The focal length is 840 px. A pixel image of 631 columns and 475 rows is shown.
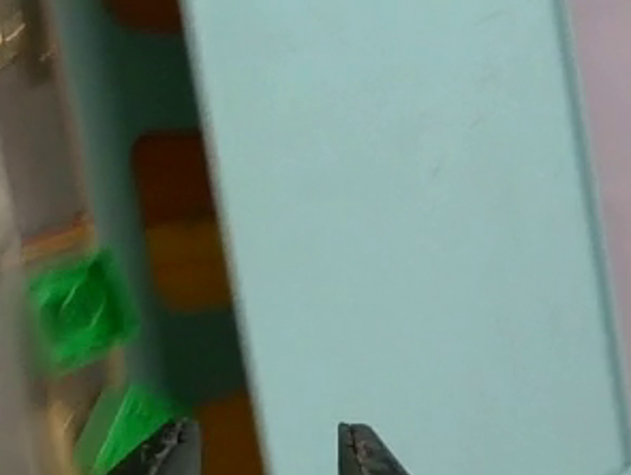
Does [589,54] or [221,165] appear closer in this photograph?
[221,165]

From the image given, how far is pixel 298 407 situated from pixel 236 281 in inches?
1.80

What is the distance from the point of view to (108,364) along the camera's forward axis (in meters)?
0.309

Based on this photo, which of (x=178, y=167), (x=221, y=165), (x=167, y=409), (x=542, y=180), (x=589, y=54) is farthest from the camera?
(x=589, y=54)

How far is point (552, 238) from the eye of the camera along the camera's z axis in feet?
1.277

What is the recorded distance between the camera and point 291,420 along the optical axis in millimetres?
261

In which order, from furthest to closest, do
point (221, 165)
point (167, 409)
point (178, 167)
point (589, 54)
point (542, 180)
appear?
point (589, 54), point (542, 180), point (178, 167), point (167, 409), point (221, 165)

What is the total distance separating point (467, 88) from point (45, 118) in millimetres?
169

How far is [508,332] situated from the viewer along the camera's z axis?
1.161 feet

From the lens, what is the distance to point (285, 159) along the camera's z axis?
0.914 feet

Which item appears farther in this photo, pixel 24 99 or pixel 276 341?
pixel 24 99

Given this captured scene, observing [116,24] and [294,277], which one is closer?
[294,277]

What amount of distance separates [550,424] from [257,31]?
0.692 feet

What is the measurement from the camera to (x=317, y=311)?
0.912 ft

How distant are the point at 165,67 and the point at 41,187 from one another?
6.7cm

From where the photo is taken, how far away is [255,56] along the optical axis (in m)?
0.276

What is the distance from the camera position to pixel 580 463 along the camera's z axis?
1.238 ft

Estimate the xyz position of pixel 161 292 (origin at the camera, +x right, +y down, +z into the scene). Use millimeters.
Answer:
(-59, 21, 320)

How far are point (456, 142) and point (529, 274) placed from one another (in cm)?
7.0

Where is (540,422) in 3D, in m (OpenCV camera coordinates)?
(0.098, 0.081, 0.361)

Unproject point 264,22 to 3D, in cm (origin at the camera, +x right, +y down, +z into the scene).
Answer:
(-1.7, -6.9, 28.2)

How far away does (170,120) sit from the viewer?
33.7 cm

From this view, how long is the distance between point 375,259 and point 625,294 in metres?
0.603
